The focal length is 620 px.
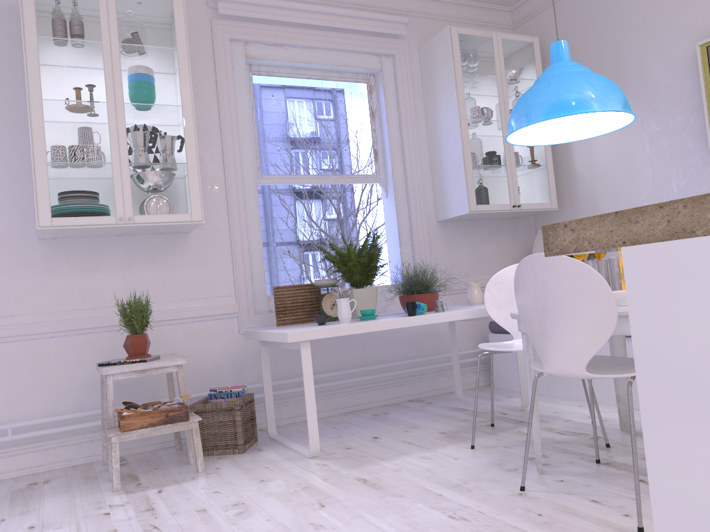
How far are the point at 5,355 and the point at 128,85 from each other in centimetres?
157

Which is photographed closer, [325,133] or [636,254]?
[636,254]

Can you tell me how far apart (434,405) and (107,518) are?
2157 millimetres

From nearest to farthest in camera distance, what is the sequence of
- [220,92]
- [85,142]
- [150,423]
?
[150,423], [85,142], [220,92]

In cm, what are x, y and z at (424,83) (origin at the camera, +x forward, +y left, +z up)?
(457, -51, 136)

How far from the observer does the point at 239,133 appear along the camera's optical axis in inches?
156

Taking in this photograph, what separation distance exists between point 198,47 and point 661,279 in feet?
12.1

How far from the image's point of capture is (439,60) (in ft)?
14.4

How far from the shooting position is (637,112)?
13.3 ft

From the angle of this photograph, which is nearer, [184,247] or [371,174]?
[184,247]

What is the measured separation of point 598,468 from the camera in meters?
2.40

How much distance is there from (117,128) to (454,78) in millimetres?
2253

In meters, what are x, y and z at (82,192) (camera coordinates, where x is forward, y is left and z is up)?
(3.13, 1.38, 0.37)

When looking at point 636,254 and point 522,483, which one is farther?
point 522,483

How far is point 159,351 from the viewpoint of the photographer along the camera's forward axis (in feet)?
11.8

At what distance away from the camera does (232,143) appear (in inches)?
154

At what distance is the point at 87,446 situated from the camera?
133 inches

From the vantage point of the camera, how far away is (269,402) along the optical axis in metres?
3.54

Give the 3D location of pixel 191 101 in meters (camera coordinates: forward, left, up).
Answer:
(3.41, 0.91, 0.91)

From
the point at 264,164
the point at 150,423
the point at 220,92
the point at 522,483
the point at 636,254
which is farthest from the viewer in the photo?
the point at 264,164

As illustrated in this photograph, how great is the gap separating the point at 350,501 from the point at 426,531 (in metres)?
0.43

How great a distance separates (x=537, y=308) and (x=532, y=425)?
631mm

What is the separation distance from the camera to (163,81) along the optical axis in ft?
11.0
